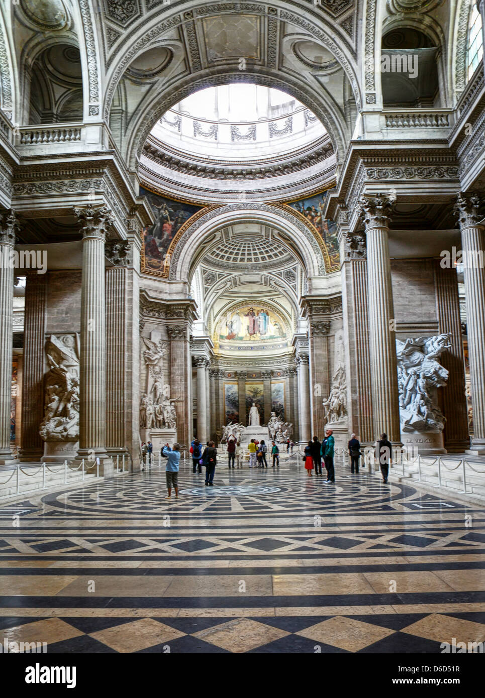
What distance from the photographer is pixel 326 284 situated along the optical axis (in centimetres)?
3288

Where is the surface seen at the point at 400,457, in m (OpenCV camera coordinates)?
(4.25, 2.91, 14.76)

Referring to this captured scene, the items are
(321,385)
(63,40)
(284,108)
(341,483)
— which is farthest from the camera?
(284,108)

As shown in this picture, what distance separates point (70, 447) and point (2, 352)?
4233mm

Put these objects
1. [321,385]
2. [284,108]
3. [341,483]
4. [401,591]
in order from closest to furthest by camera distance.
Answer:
[401,591] → [341,483] → [321,385] → [284,108]

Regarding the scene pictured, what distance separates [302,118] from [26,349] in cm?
2568

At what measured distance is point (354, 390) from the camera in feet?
60.5

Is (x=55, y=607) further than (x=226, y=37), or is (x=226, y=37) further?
(x=226, y=37)

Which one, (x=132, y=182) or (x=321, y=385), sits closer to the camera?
(x=132, y=182)

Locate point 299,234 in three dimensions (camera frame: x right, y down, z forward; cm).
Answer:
(357, -722, 3450)

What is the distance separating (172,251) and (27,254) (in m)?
16.1

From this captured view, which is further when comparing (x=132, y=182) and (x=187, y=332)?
(x=187, y=332)

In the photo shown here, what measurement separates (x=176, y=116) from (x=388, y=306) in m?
26.2

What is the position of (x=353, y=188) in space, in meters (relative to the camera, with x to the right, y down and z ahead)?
(3.66, -5.30, 18.06)

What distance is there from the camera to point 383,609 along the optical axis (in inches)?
144

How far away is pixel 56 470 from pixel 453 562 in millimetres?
11857

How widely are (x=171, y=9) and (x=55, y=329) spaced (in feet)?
36.4

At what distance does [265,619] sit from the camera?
3.51 m

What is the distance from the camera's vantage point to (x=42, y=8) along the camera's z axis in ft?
55.8

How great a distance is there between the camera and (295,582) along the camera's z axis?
14.5 ft

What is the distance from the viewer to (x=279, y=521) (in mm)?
7594

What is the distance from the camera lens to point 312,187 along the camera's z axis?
33656 mm
